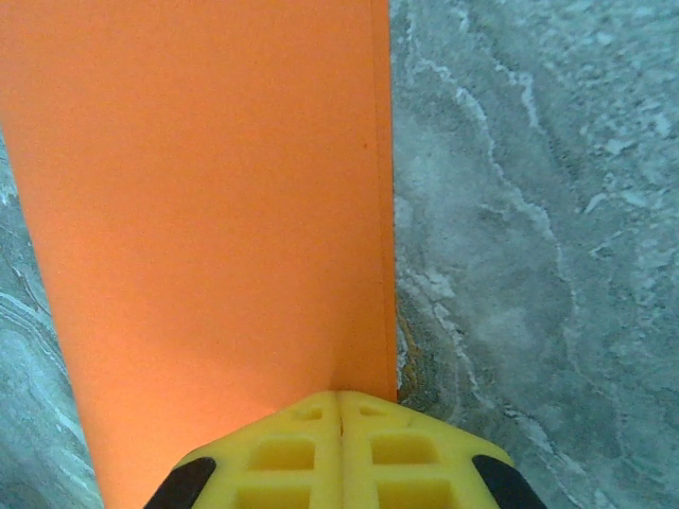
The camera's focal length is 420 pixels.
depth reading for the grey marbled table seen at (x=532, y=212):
67 mm.
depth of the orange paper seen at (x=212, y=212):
88 mm.
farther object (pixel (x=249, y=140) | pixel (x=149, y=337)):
Pixel (x=149, y=337).
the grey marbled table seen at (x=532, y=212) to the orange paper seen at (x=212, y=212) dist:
62 mm.
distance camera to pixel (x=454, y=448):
65 mm.
